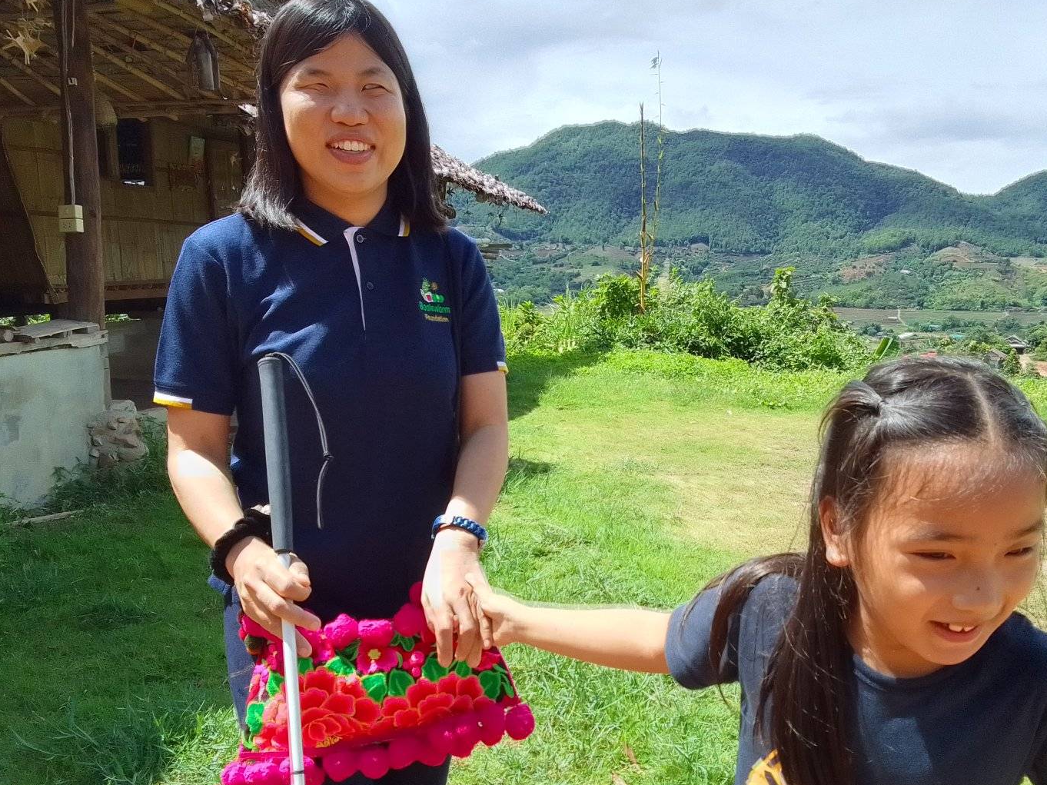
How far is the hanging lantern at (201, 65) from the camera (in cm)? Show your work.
Opposite edges: (200, 31), (206, 92)
True size ≈ 36.2 cm
Size in the image = √((206 - 200)² + (92 - 31)²) = 61 px
Focal length ≈ 990 px
Depth = focal length · true size / size in the image = 990 · 36.2 / 61 = 587.5 cm
